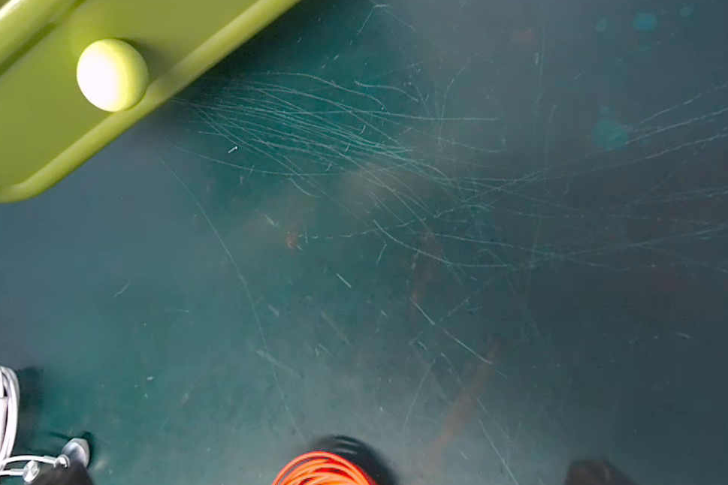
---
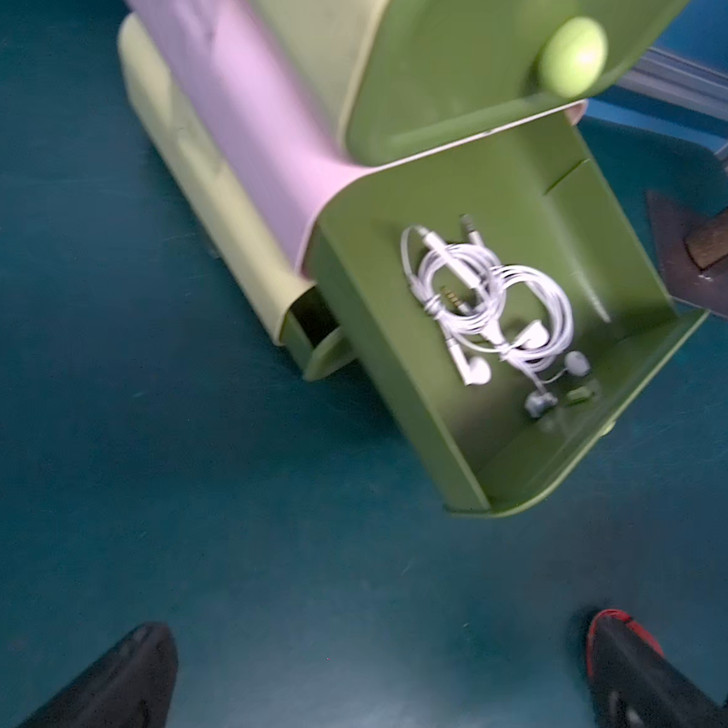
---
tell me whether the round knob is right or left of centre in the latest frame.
Right.
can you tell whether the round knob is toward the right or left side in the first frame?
Left.
